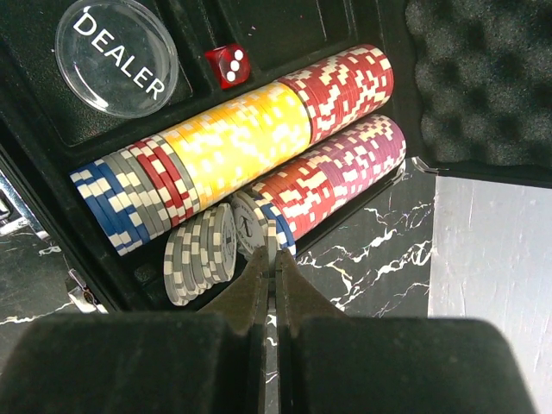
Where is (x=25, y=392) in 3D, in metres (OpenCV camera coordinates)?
(-0.022, 0.016, 0.030)

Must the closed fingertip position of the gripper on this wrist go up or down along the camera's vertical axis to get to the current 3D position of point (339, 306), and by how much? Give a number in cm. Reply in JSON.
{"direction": "down", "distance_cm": 6.2}

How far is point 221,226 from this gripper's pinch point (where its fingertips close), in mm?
29

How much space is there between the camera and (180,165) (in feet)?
0.45

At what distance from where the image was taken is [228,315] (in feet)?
0.25

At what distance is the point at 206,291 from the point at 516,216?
0.27 m

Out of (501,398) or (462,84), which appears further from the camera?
(462,84)

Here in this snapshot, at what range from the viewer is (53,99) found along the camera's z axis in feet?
0.45

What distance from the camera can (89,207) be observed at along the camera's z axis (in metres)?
0.12

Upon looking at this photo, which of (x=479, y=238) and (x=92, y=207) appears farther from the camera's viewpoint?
(x=479, y=238)

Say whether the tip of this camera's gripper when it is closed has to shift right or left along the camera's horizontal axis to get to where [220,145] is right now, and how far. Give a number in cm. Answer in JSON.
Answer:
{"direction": "left", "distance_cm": 2.2}

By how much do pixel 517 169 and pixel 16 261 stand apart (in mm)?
265

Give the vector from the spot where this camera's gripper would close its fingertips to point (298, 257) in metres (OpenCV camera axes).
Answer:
(0.015, 0.008, 0.051)

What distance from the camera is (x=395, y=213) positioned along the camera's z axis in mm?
308

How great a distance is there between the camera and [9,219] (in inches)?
4.69

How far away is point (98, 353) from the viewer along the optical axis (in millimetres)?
32

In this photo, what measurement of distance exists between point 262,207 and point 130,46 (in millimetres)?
93

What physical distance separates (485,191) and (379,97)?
17.4 cm

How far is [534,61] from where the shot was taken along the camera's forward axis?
0.545 feet

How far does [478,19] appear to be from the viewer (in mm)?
176

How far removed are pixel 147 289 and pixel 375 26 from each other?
18.9 cm

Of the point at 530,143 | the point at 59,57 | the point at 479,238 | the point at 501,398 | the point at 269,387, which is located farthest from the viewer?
the point at 479,238

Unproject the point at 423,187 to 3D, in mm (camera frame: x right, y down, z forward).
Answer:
(143, -22, 327)

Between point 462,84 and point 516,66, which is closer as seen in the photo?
point 516,66

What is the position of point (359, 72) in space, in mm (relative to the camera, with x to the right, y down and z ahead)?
(45, -75, 183)

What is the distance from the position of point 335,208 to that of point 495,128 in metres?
0.10

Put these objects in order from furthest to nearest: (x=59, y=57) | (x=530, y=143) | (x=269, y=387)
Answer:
(x=530, y=143)
(x=59, y=57)
(x=269, y=387)
